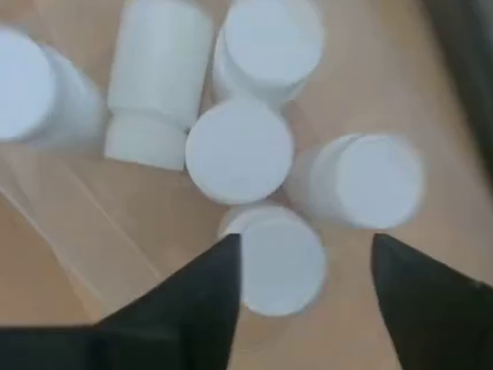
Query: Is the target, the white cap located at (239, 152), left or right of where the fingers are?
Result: Left.
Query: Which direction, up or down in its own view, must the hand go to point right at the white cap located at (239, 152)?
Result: Up.
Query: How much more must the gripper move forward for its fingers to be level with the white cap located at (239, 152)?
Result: 32 mm.
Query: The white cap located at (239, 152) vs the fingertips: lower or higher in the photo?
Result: Higher.
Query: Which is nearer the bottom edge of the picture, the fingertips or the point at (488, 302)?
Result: The point at (488, 302).
